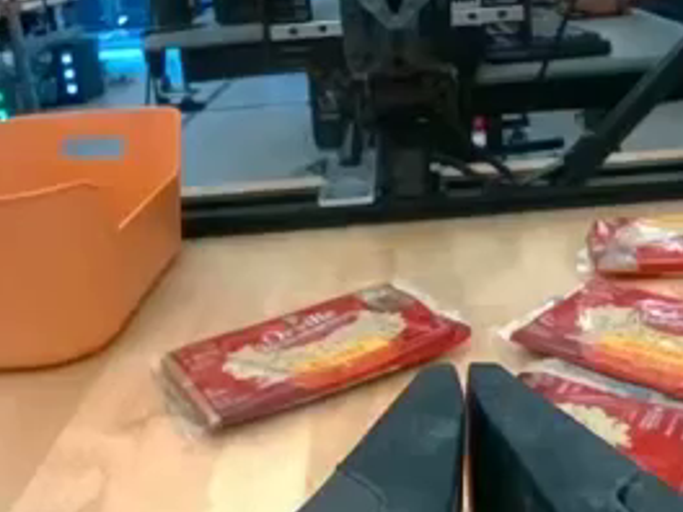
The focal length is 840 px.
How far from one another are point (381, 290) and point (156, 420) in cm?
18.0

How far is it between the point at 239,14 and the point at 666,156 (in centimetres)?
60.5

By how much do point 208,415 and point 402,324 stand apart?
0.448ft

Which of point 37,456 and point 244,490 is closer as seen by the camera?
point 244,490

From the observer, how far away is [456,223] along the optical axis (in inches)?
28.84

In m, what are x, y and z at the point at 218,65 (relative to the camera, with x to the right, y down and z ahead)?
(-0.159, -0.248, 1.110)

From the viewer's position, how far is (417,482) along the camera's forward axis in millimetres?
72

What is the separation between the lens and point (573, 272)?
0.60 m

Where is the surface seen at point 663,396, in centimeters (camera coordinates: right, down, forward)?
(16.3, 7.2, 41.4)

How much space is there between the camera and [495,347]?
507 mm

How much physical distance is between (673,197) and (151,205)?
17.64 inches

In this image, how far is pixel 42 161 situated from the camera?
2.433ft

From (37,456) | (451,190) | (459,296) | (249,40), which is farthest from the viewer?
(249,40)

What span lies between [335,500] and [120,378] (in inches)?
18.72

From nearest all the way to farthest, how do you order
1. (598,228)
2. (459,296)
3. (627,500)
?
(627,500), (459,296), (598,228)

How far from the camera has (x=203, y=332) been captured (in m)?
0.57

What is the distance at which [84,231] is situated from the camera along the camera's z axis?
504mm

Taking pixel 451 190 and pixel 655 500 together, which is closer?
pixel 655 500

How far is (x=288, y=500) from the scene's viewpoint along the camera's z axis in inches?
15.26

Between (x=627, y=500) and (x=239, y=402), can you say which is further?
(x=239, y=402)

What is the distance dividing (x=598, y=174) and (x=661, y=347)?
33.2 centimetres

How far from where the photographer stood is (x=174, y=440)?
449 mm

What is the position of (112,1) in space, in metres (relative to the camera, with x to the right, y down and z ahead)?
(-1.448, -1.618, 5.434)
